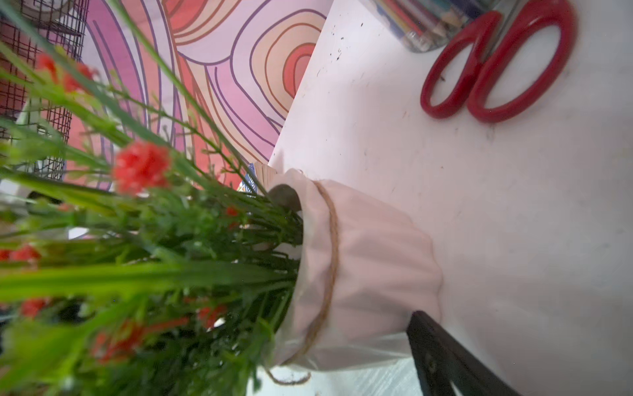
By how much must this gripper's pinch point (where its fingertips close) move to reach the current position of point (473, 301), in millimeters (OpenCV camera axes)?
(76, -7, 5)

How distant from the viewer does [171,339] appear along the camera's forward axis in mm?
73

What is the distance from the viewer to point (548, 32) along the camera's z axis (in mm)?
102

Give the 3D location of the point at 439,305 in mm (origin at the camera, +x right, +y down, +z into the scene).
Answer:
(68, 51, 112)

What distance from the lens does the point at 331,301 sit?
8.8 centimetres

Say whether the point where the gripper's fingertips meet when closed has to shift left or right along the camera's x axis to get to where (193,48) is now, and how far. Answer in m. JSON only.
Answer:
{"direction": "left", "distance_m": 0.177}

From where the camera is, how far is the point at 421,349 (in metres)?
0.09

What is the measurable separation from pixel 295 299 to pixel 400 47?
7.96 inches

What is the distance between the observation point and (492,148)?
0.11 metres

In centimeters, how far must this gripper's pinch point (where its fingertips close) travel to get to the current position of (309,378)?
11.4

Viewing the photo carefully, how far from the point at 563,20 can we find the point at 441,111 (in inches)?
2.09

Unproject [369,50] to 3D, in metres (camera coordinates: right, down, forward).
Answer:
(0.064, -0.138, 0.224)

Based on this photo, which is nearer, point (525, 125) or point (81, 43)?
point (525, 125)

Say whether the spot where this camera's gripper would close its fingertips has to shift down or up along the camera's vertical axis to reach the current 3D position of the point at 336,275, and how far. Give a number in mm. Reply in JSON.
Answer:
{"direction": "up", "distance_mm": 21}

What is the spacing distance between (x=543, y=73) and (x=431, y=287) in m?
0.10

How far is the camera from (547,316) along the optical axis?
81 mm

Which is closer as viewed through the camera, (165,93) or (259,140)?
(165,93)

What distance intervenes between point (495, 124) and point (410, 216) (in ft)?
0.20

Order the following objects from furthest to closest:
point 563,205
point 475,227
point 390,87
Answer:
point 390,87 → point 475,227 → point 563,205

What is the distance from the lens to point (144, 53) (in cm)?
32.9

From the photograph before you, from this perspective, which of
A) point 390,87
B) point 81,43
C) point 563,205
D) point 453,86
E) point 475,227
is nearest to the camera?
point 563,205

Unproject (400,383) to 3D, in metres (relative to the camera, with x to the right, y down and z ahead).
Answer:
(0.050, 0.092, 0.118)

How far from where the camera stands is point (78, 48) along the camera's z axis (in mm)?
300

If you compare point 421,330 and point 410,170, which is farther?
point 410,170

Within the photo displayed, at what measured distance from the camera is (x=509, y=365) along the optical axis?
0.09 m

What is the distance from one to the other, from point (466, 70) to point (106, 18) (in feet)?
1.41

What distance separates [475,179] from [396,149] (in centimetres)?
5.8
